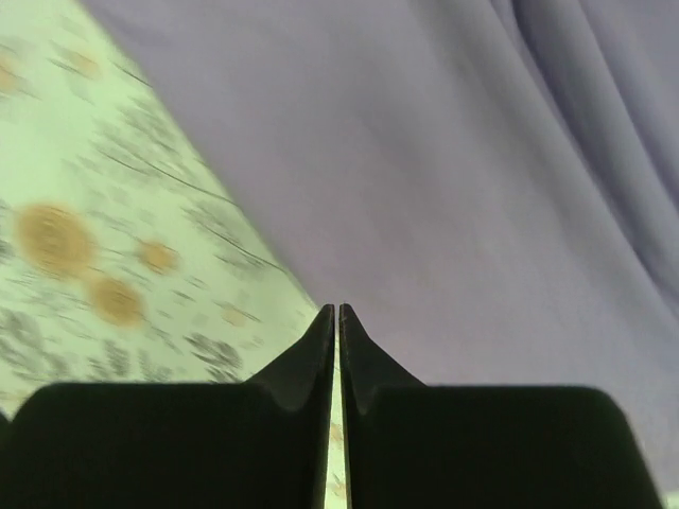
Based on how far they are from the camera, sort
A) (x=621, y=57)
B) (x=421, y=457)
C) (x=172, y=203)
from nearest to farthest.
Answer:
(x=421, y=457) → (x=621, y=57) → (x=172, y=203)

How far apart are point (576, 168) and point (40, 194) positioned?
248mm

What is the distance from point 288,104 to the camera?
17.7 centimetres

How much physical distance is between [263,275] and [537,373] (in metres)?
0.151

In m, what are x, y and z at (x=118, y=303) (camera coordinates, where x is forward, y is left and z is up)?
(0.219, 0.117, -0.024)

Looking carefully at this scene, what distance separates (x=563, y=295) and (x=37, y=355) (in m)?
0.285

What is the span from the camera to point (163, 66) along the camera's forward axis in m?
0.174

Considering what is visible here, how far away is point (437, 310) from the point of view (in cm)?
20.7

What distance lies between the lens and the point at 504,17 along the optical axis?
16.0cm

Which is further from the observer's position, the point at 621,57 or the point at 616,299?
the point at 616,299

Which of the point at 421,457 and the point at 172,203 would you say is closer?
the point at 421,457

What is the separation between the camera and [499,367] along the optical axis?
0.217m

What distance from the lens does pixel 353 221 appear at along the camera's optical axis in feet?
0.634

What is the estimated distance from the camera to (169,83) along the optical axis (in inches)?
6.96

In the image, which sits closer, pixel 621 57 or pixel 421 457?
pixel 421 457

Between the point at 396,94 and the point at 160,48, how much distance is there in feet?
0.328

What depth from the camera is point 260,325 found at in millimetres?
217

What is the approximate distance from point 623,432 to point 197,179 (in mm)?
188

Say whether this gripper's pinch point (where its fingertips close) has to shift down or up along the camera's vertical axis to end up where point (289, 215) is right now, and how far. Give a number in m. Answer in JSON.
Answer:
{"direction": "up", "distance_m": 0.039}

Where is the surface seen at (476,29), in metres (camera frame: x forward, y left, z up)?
(0.162, -0.054, 0.090)

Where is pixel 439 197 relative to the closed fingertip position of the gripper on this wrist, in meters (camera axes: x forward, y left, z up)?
(0.037, -0.046, 0.047)

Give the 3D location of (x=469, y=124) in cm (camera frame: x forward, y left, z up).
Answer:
(17.5, -5.5, 5.7)

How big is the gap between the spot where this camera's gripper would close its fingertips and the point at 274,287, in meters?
0.067

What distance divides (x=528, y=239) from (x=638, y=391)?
108mm

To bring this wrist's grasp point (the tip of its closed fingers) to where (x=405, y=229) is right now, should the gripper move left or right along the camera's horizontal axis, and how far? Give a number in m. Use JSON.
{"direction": "right", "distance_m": 0.032}

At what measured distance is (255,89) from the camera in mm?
175

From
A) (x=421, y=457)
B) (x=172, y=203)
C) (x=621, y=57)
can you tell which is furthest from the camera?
(x=172, y=203)
